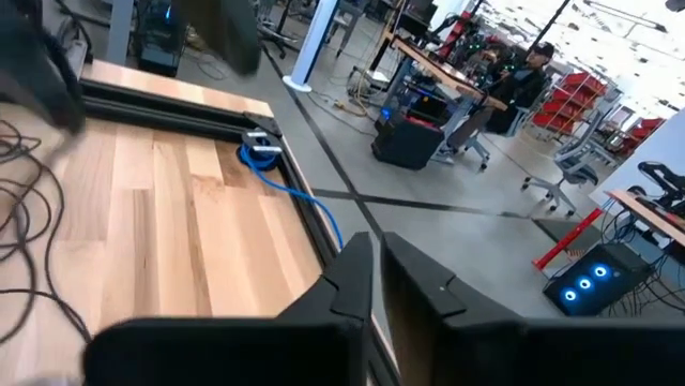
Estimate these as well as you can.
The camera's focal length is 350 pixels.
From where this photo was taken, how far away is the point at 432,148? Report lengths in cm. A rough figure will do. approx. 293 cm
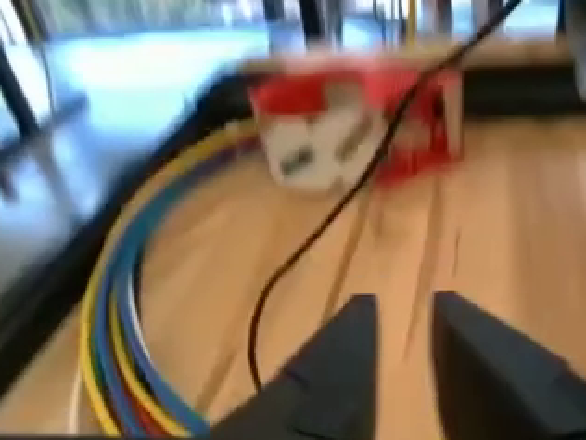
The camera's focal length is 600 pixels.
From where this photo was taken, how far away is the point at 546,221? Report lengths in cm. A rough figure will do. approx. 32 cm
